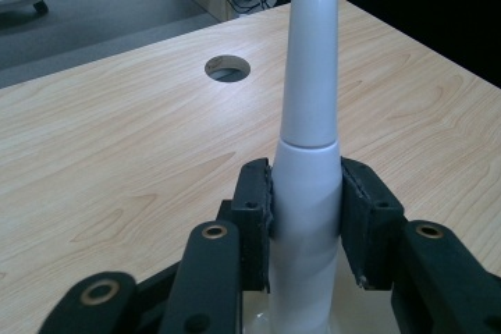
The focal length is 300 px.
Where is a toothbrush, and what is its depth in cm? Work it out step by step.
Location: (306, 163)
Opposite edges: (273, 166), (340, 167)
Apparent span = √((340 − 273)² + (167 − 166)²) = 67 px
Physical span ≈ 2.1 cm
Depth = focal length × physical span ÷ apparent span = 300 × 2.1 ÷ 67 = 9.4 cm
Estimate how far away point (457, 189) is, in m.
0.257
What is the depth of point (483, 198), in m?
0.254
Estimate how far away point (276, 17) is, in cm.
40.7
